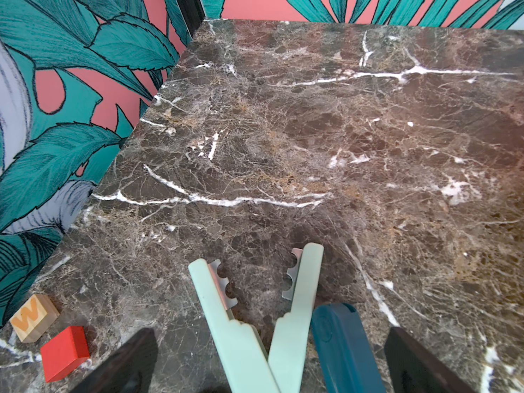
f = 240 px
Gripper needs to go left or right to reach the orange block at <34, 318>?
left
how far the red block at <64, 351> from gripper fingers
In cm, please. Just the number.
22.4
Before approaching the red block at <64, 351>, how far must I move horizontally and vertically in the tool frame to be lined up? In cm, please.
left by 18.0, down by 11.4
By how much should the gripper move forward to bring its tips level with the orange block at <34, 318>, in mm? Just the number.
94
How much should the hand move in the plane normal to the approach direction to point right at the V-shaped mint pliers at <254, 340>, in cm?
left by 1.1, down by 7.8
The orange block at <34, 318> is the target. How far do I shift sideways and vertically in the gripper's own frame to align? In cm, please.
left by 22.4, down by 10.5
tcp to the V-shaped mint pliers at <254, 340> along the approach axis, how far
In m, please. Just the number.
0.055
